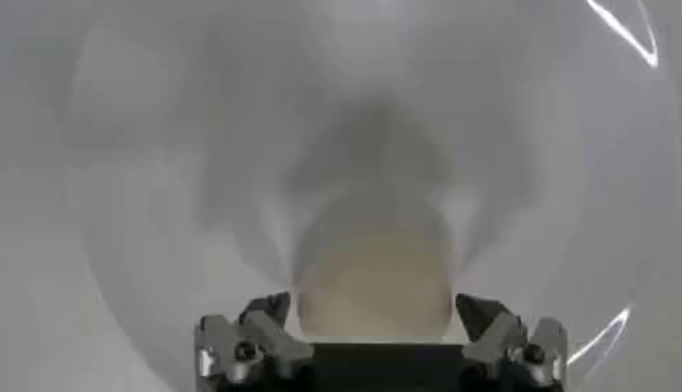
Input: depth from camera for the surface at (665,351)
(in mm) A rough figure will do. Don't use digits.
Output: two hundred seventy-nine millimetres
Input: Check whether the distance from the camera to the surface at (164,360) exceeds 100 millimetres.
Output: yes
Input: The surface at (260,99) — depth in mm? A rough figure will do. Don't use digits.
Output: two hundred thirty-five millimetres
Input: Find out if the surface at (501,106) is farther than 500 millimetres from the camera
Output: no
